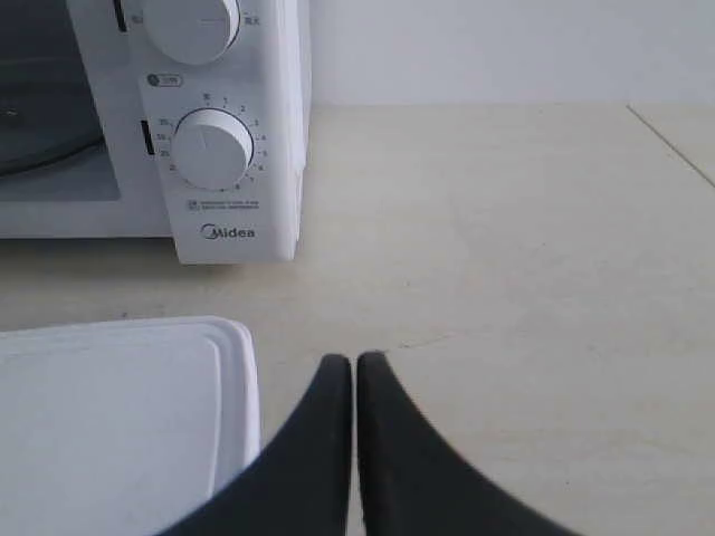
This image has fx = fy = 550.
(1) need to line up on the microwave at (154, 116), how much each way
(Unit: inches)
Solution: left 4.5 inches, up 1.2 inches
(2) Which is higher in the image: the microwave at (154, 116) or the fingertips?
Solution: the microwave at (154, 116)
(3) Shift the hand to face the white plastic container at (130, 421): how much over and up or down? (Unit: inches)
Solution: left 4.9 inches, down 4.9 inches
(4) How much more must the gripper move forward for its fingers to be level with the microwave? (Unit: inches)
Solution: about 8.8 inches
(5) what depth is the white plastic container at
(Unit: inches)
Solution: about 12.1 inches
